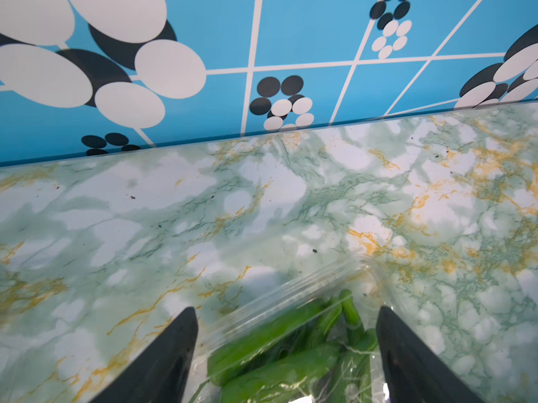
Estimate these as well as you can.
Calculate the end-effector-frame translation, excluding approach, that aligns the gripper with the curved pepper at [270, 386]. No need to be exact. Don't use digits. Left eight millimetres; down eighty-four millimetres.
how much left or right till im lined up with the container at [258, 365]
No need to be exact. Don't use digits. Left seventeen millimetres.
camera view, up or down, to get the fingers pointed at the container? Down.
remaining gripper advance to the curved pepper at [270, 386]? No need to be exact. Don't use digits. Sixteen millimetres.
